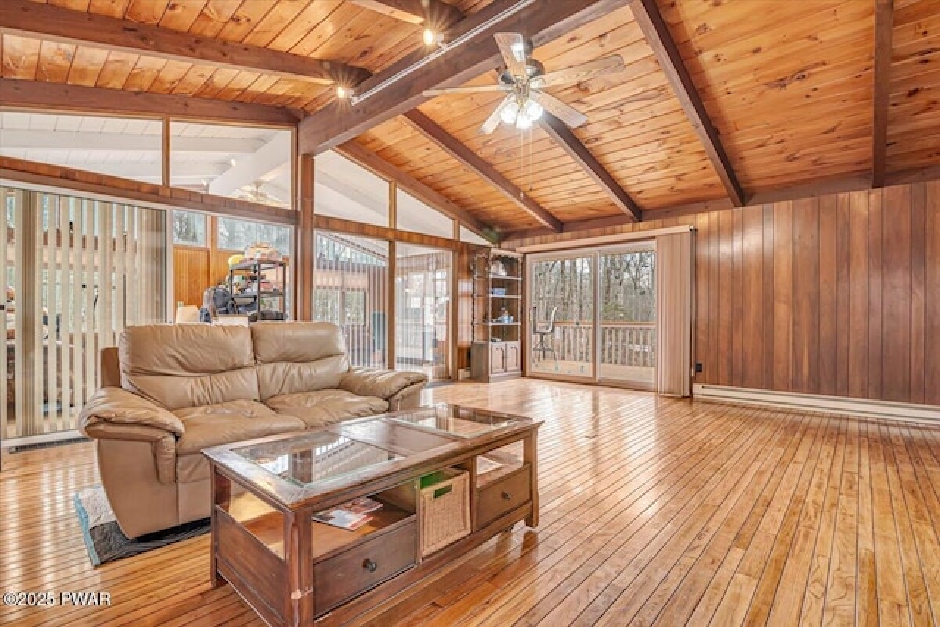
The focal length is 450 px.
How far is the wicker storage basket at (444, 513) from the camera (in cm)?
170.6
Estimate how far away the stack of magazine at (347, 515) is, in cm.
169.1
